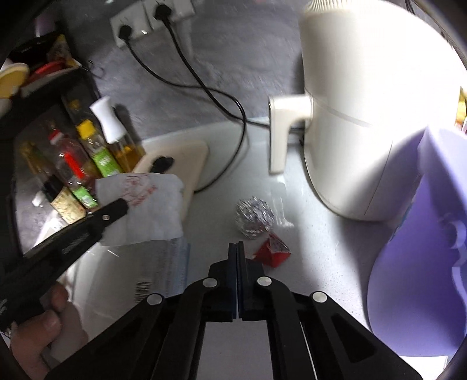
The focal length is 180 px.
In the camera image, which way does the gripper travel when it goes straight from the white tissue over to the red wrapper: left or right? Right.
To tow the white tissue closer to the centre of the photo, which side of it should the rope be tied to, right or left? Right.
